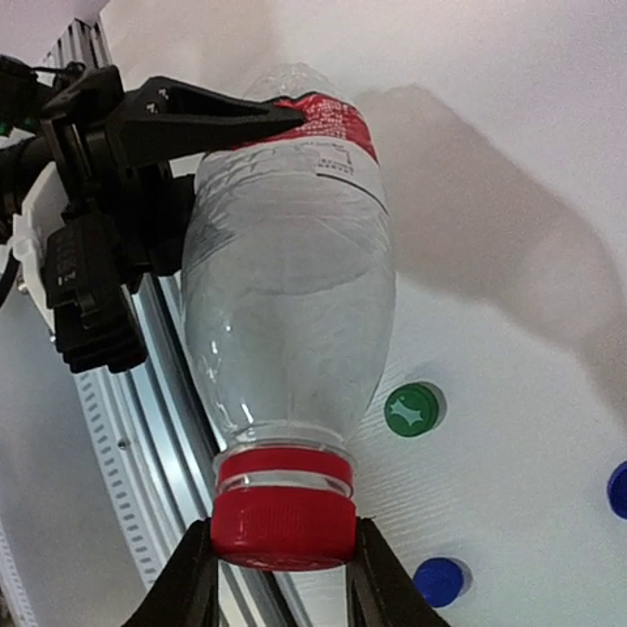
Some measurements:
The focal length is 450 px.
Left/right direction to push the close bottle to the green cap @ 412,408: right.
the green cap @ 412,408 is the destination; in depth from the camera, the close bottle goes farther
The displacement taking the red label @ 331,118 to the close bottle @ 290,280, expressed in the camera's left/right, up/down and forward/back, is 1.8 centimeters to the left, 6.9 centimeters down and 4.8 centimeters back.
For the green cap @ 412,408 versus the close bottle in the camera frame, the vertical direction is down.
